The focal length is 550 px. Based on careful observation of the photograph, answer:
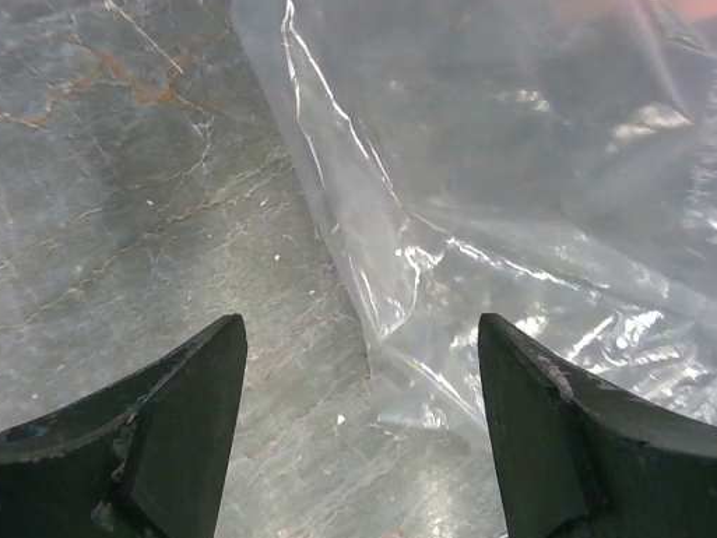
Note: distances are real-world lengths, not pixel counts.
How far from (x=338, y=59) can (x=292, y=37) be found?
25 millimetres

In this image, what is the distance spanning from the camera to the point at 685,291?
1.274ft

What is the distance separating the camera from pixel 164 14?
223 millimetres

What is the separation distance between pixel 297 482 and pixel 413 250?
0.452 feet

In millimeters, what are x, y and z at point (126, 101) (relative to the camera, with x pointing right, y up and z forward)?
(-95, 69, 222)

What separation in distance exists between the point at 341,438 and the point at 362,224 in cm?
11.6

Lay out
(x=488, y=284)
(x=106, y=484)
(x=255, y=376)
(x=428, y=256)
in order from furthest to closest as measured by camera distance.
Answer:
1. (x=488, y=284)
2. (x=428, y=256)
3. (x=255, y=376)
4. (x=106, y=484)

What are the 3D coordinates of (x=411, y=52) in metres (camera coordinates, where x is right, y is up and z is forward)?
(0.028, 0.112, 0.279)

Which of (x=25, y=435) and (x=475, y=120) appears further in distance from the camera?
(x=475, y=120)

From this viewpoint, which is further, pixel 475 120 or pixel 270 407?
pixel 475 120

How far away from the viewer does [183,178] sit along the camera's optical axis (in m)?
0.24

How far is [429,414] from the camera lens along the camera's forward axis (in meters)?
0.32

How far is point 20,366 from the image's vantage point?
22.0 cm

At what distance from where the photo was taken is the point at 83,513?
6.5cm

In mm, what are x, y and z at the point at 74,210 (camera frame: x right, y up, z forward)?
(-114, 24, 220)

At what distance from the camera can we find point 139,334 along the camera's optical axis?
0.24m

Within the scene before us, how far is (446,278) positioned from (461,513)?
6.16 inches

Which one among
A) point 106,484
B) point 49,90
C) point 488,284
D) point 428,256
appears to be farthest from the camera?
point 488,284

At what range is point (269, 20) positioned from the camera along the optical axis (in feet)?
0.80

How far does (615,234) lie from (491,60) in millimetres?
151

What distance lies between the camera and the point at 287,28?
0.25 meters

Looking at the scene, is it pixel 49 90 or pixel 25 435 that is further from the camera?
pixel 49 90

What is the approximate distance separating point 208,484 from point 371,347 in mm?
187
